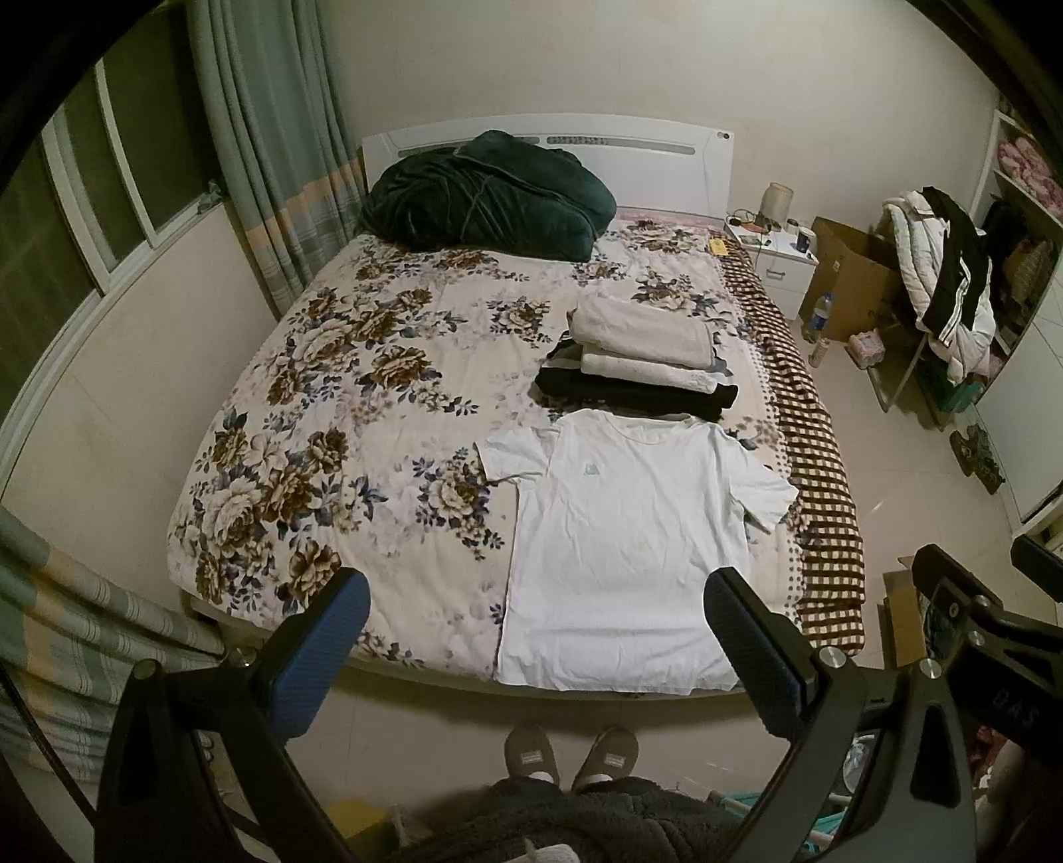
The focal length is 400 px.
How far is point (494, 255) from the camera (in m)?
1.279
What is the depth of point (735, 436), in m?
0.793
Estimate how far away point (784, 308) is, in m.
1.606
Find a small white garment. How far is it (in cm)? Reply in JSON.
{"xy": [629, 508], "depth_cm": 72.0}
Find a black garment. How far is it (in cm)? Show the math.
Pixel: (559, 379)
Edge pixels: (544, 361), (720, 415)
Apparent size = sqrt((720 - 544)^2 + (415 - 361)^2) = 184 px
Actual size ≈ 40.2 cm
Depth = focal length * actual size / apparent size = 400 * 40.2 / 184 = 87.4 cm
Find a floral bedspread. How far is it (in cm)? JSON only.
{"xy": [337, 453], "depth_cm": 82.0}
